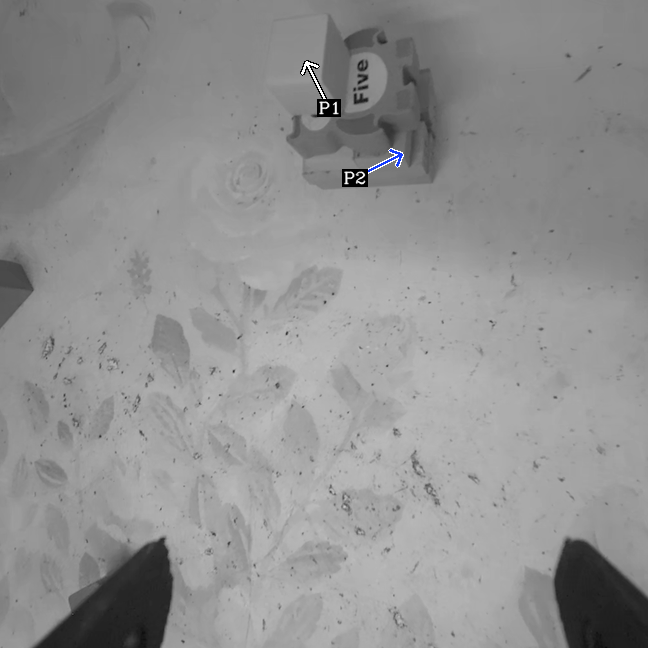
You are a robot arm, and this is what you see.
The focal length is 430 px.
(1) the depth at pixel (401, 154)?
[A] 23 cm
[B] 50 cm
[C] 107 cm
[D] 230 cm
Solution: [A]
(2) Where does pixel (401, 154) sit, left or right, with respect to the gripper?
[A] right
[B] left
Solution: [A]
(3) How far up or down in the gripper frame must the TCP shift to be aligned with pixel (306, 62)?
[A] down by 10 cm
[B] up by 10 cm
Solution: [B]
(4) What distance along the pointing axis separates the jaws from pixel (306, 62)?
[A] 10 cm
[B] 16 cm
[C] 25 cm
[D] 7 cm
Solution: [B]
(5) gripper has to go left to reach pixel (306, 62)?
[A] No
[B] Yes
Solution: [B]
